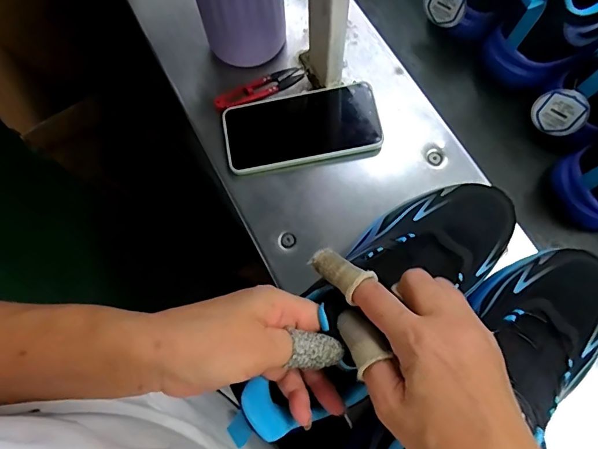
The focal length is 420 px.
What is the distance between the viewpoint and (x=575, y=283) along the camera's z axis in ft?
1.105

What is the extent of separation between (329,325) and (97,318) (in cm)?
13.6

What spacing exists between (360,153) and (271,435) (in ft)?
0.923

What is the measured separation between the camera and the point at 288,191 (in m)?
0.437

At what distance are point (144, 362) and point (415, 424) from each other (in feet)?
0.467

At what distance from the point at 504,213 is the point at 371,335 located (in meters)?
0.190

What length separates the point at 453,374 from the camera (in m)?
0.212

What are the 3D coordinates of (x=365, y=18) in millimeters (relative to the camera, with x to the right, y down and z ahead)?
(78, -241, 489)

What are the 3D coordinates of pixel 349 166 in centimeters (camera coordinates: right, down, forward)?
(5.3, -6.1, 43.7)

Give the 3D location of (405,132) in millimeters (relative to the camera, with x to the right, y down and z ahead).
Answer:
(113, -98, 445)

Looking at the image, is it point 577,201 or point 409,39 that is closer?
point 577,201

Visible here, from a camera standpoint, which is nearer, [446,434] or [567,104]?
[446,434]

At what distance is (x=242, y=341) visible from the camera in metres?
0.226

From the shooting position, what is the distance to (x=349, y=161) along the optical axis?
438 mm

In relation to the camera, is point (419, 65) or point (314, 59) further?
point (419, 65)

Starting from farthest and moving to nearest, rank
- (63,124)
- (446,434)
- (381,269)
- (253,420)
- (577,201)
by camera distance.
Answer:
(63,124), (577,201), (381,269), (253,420), (446,434)

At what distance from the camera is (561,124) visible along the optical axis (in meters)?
0.418

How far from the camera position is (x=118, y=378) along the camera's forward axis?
0.224 metres

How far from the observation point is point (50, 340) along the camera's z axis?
8.68 inches

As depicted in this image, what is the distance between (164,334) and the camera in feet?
0.731

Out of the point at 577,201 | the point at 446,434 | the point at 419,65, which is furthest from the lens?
the point at 419,65

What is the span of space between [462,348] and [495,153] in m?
0.328

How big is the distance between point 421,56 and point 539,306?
327 millimetres
